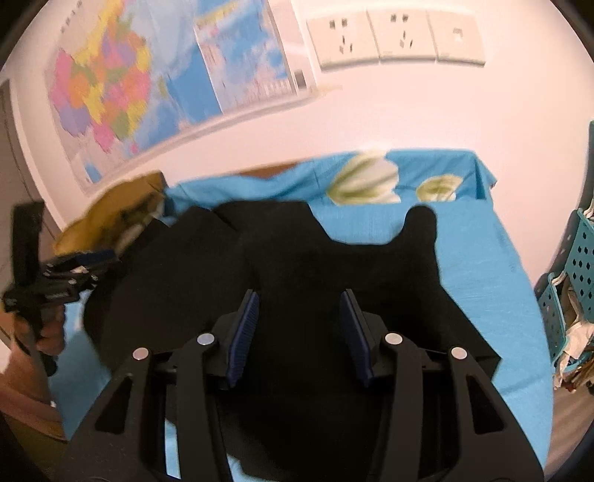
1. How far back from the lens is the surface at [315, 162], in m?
0.335 m
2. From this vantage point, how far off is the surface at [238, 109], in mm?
318 mm
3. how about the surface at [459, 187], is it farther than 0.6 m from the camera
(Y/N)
N
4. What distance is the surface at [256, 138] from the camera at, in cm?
34.4 cm
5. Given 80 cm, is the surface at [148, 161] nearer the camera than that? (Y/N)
Y
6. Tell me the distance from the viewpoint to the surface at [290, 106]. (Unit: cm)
29.8 cm
